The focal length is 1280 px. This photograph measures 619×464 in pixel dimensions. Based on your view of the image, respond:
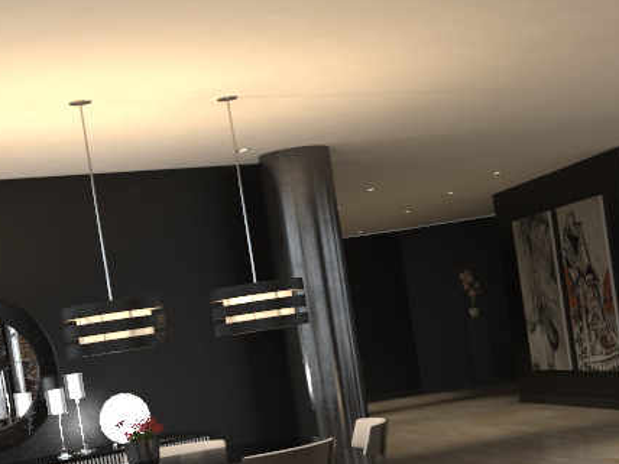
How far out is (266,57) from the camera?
6414 millimetres

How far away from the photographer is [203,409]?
9.65 meters

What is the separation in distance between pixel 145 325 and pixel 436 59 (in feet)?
7.14

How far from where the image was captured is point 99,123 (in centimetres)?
751

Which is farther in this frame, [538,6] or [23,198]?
[23,198]

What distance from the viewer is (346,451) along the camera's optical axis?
952 cm

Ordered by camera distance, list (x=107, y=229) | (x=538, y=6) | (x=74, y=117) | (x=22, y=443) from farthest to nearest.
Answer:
1. (x=107, y=229)
2. (x=22, y=443)
3. (x=74, y=117)
4. (x=538, y=6)

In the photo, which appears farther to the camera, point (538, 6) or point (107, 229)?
point (107, 229)

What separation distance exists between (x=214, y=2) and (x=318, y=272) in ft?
14.9

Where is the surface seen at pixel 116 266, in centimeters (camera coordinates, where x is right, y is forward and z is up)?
(-142, 943, -26)

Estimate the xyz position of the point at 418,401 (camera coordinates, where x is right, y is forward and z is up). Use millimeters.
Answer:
(1686, 19536, -2608)

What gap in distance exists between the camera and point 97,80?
635cm

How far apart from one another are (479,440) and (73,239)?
5305 mm

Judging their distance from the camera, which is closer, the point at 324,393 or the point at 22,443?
the point at 22,443

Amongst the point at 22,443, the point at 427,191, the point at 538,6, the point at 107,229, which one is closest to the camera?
the point at 538,6

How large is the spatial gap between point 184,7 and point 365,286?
1581cm

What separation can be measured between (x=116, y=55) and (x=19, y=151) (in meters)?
2.33

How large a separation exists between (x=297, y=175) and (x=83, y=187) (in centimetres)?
158

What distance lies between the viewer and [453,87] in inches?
319

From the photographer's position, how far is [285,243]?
9.68 meters

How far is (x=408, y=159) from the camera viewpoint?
1156 cm

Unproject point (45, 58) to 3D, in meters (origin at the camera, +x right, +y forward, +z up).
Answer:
(-1.16, 5.75, 0.75)

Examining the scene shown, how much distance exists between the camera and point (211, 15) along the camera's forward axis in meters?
5.44
